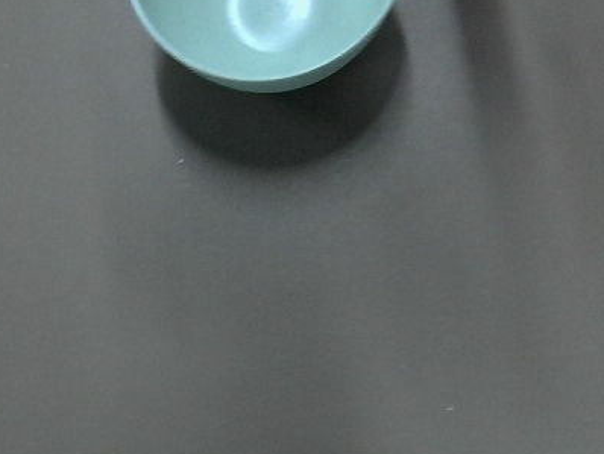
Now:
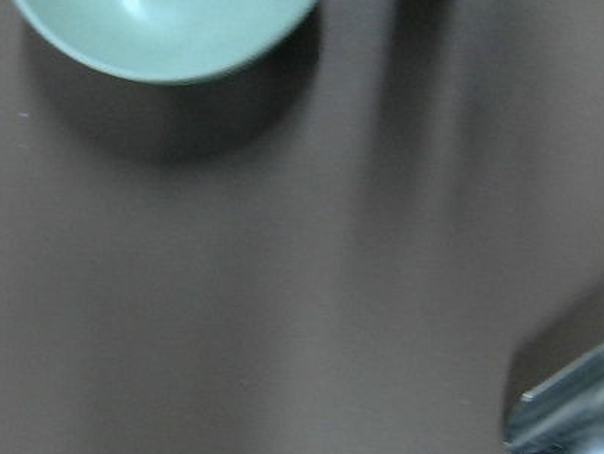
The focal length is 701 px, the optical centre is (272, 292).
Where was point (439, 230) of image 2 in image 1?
[559, 141]
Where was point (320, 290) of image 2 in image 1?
[477, 225]
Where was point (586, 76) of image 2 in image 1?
out of view
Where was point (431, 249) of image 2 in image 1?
[559, 159]
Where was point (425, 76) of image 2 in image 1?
[499, 28]
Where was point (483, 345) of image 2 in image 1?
out of view
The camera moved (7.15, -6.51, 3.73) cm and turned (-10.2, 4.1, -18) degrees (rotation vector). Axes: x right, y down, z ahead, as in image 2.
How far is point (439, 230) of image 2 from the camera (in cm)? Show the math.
In image 1: (559, 141)
Lens distortion: small
With the camera's turn undone = (559, 141) rotated by (10.2, -4.1, 18) degrees = (566, 105)
Disparity in x = 566 - 439 = 127 px
Pixels from centre = 566 - 272 = 294 px
Depth = (focal length × move right - pixels from centre × move ahead) / disparity = (701 × 7.15 - 294 × 3.73) / 127 = (5012.15 - 1096.62) / 127 = 3915.53 / 127 = 30.8 cm
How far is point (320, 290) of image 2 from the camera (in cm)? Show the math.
In image 1: (477, 225)
Lens distortion: small
With the camera's turn undone = (477, 225) rotated by (10.2, -4.1, 18) degrees = (459, 161)
Disparity in x = 459 - 320 = 139 px
Pixels from centre = 459 - 272 = 187 px
Depth = (focal length × move right - pixels from centre × move ahead) / disparity = (701 × 7.15 - 187 × 3.73) / 139 = (5012.15 - 697.51) / 139 = 4314.64 / 139 = 31.0 cm
